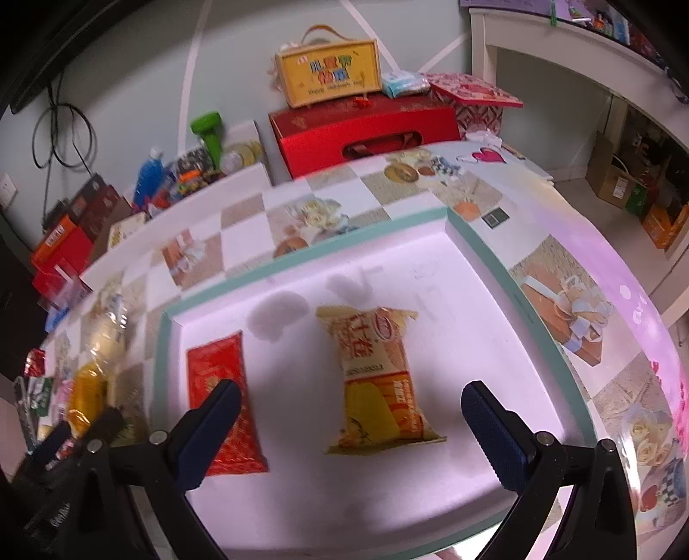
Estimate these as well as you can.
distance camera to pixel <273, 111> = 48.5 cm.
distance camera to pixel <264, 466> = 15.0 cm.
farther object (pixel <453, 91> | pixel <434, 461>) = Pixel <453, 91>.
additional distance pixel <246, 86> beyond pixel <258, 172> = 8.7 cm.
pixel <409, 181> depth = 28.9 cm.
